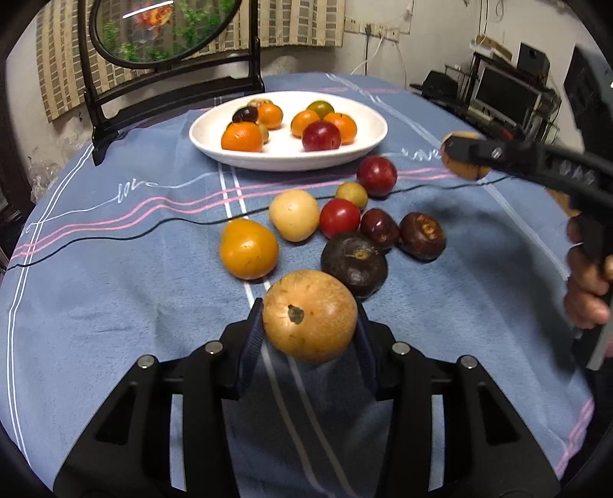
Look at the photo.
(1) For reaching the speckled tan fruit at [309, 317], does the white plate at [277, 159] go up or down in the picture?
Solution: Down
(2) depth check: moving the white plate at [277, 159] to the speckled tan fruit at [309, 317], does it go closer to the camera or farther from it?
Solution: Closer
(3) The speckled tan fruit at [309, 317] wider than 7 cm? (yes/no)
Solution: No
